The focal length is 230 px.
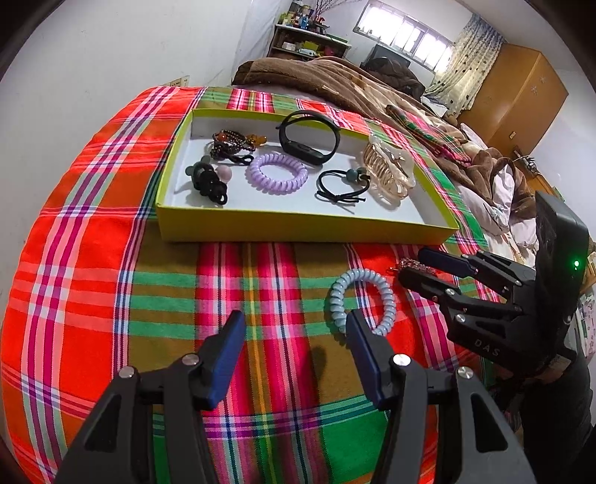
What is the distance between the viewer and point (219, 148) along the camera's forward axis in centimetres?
18.2

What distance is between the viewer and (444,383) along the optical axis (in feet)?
0.208

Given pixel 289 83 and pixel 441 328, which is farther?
pixel 289 83

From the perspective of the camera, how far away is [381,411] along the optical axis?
0.376 feet

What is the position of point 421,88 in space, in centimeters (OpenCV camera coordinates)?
(134.3, -177.8, 164.9)

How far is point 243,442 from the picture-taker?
0.288 feet

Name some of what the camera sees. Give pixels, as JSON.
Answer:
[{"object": "bed", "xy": [335, 78]}, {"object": "plaid cloth", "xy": [93, 261]}]

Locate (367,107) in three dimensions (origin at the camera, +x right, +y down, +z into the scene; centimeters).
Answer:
(21.9, -44.3, 55.3)

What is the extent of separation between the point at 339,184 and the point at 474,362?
228 mm

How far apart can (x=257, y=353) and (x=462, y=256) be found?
194 mm

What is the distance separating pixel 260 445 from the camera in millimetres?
89

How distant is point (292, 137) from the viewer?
237 mm

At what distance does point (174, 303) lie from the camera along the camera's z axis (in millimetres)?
119

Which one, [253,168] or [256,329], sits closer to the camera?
[256,329]

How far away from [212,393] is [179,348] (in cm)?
5.5

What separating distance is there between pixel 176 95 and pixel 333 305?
1.176ft

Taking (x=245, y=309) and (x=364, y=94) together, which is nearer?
(x=245, y=309)

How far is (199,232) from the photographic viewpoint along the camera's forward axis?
5.30 inches
